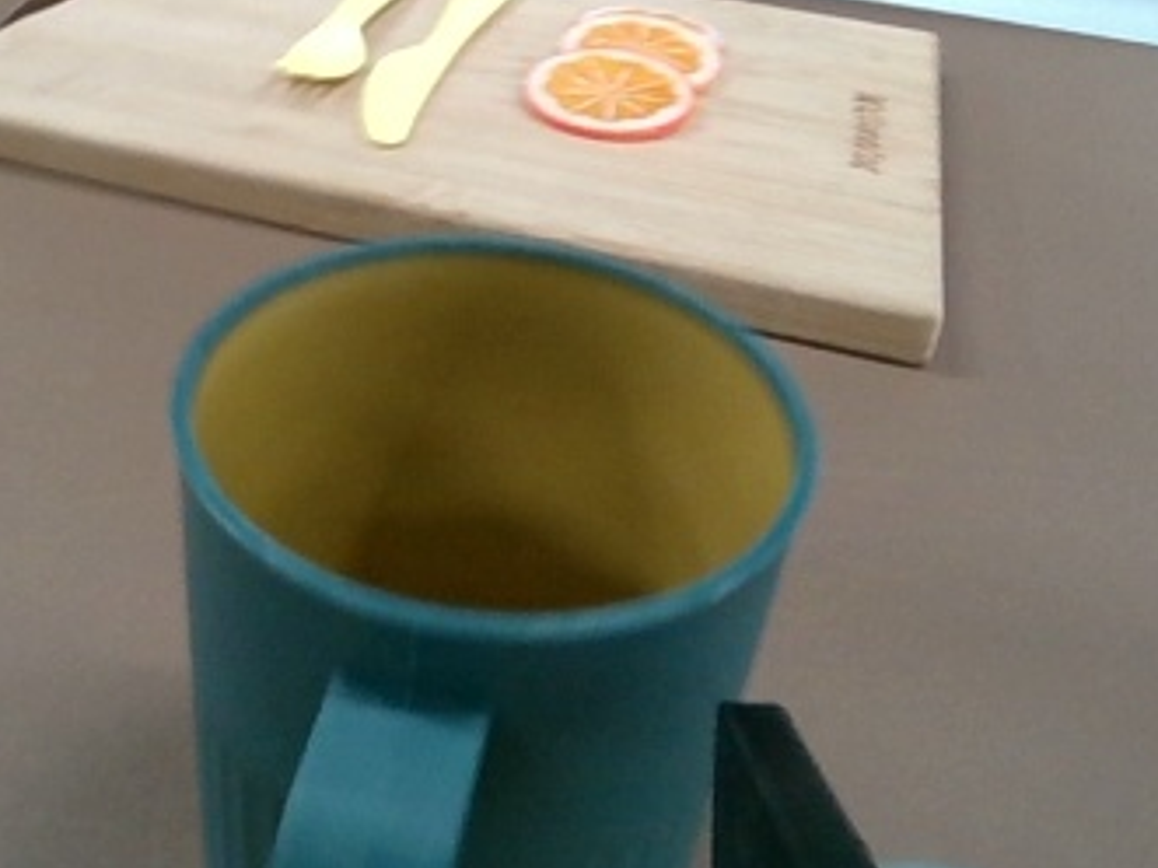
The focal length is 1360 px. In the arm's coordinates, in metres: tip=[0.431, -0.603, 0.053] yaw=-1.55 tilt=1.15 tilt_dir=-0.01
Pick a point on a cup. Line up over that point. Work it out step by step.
Cup: pixel (495, 638)
Spot straight below the gripper: (314, 780)
Gap right in the image ≈ 0.019 m
Gap up in the image ≈ -0.006 m, after correcting for the viewing angle (in raw pixels, the point is above the landing spot)
Image right, in the arm's axes = (cos(yaw), sin(yaw)) = (cos(-1.55), sin(-1.55)) = (0.021, -1.000)
Image up, in the arm's axes = (-sin(yaw), cos(yaw)) = (1.000, 0.021)
Move = gap right × image right + gap up × image up = 0.019 × (0.021, -1.000) + (-0.006) × (1.000, 0.021) = (-0.006, -0.019) m
Goal = tip + move = (0.431, -0.603) + (-0.006, -0.019) = (0.425, -0.622) m
Distance to move = √((-0.006)² + (-0.019)²) = 0.01992 m
Lined up before the move (within 0.02 m)? 0.01992 < 0.02, so yes
